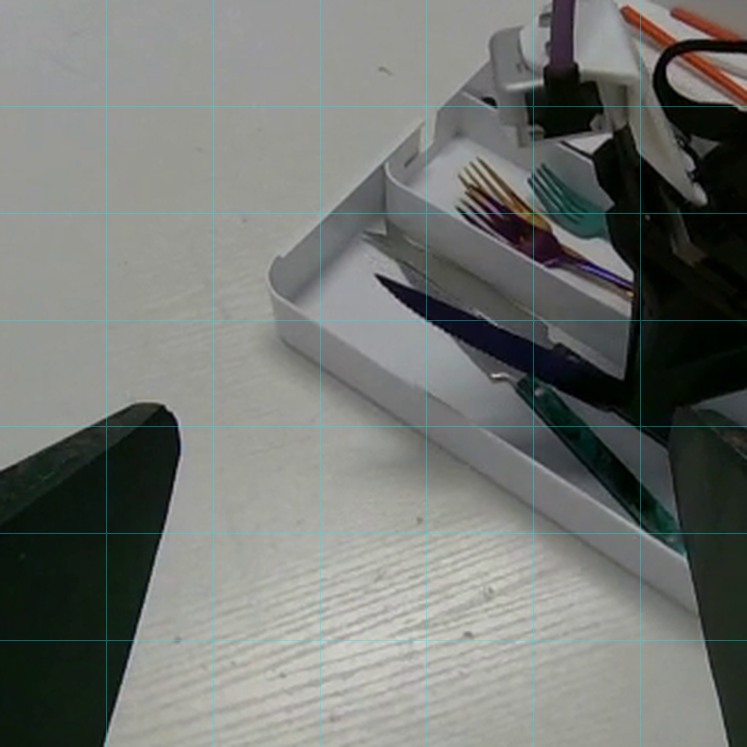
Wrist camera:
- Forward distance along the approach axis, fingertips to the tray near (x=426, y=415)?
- 154mm.
